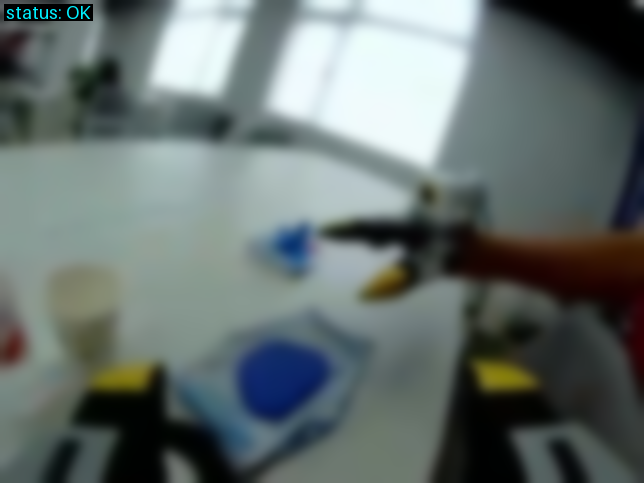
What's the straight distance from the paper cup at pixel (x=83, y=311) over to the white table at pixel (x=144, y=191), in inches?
~19.1 inches
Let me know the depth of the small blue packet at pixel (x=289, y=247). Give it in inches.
~20.3 inches
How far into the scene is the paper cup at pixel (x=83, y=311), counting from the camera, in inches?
~6.4 inches
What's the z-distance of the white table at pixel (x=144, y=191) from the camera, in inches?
~22.3 inches
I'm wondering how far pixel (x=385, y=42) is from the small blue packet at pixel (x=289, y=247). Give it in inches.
~99.8 inches
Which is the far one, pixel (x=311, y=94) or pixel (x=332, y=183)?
pixel (x=311, y=94)
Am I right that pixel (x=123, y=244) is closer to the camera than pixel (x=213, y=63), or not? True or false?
true
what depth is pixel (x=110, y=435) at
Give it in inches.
~5.9 inches
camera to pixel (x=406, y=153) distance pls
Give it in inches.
~94.5 inches
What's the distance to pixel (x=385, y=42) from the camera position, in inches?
~87.3 inches
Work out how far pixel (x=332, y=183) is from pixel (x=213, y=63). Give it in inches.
~113.4 inches
